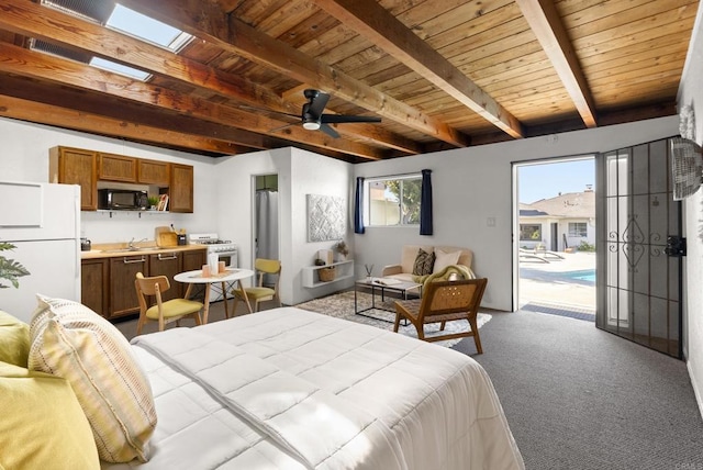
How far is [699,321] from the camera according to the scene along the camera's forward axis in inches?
85.4

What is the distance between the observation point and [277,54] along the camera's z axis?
236cm

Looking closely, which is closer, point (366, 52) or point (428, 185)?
point (366, 52)

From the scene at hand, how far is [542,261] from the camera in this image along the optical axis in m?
9.30

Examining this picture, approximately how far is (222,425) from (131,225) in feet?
16.3

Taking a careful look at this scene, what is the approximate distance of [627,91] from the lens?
11.1ft

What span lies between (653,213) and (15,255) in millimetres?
6166

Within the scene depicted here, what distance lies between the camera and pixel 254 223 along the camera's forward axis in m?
5.44

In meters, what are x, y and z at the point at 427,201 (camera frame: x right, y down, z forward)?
(1.26, -0.55, 5.45)

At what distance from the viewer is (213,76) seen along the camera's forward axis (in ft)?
9.17

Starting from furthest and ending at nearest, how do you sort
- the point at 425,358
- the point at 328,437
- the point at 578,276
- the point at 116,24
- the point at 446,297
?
the point at 578,276 > the point at 446,297 > the point at 116,24 > the point at 425,358 > the point at 328,437

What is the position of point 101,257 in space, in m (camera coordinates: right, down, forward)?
(-3.03, 0.27, 4.02)

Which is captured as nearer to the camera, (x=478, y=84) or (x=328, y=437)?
(x=328, y=437)

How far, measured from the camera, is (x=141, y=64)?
239cm

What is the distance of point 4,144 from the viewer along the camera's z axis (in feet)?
12.7

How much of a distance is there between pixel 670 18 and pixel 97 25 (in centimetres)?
378

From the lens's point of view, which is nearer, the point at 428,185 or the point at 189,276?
the point at 189,276

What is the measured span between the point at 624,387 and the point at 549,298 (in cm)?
315

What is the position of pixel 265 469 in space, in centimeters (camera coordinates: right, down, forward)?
(-22, 60, 84)

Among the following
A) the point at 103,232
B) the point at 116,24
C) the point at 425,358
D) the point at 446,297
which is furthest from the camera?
the point at 103,232

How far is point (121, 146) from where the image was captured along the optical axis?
475cm

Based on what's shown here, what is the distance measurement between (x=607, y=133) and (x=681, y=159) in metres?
2.56

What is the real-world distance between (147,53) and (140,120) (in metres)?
1.69
